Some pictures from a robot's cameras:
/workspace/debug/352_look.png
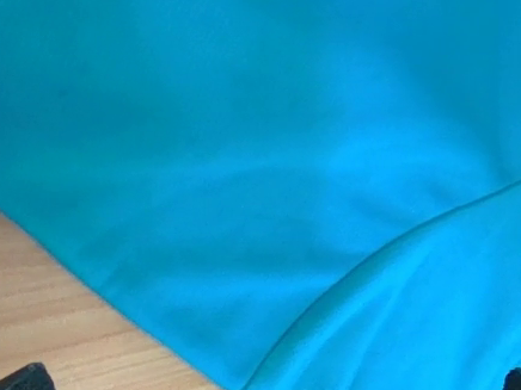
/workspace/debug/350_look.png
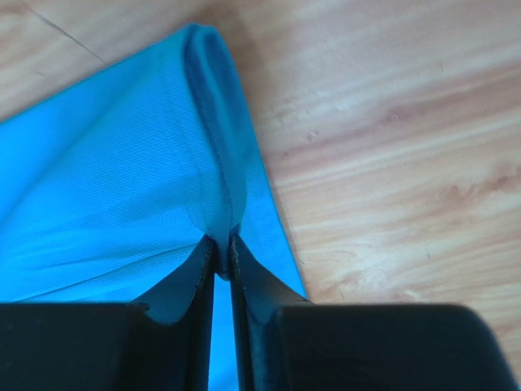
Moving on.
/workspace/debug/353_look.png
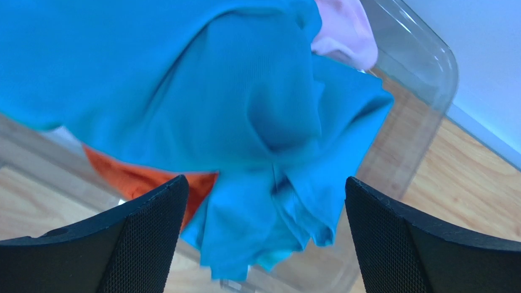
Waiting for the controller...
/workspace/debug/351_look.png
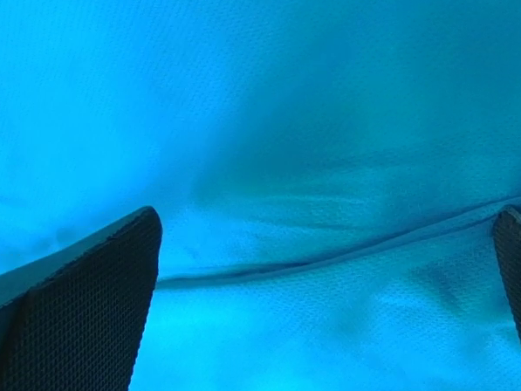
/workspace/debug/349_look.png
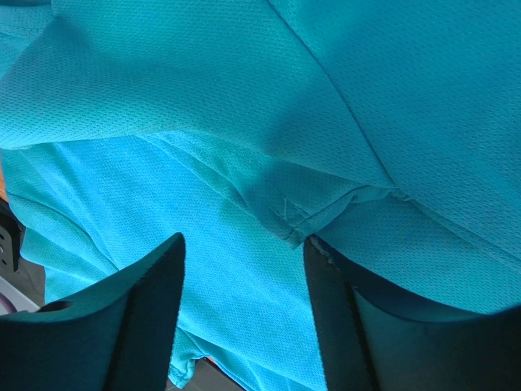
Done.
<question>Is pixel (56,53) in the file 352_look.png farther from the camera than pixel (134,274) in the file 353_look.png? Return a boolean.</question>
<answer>True</answer>
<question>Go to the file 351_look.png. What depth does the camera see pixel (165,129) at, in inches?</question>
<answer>6.7</answer>
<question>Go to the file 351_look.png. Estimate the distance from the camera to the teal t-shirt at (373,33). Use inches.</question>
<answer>5.3</answer>
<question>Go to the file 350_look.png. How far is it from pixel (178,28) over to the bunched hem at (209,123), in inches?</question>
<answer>1.7</answer>
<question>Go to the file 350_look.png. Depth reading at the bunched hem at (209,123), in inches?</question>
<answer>6.1</answer>
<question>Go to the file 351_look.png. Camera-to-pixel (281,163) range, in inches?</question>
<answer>6.2</answer>
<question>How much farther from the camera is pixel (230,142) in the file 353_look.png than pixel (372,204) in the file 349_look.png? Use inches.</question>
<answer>2.8</answer>
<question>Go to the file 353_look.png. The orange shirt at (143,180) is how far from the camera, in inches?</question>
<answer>8.5</answer>
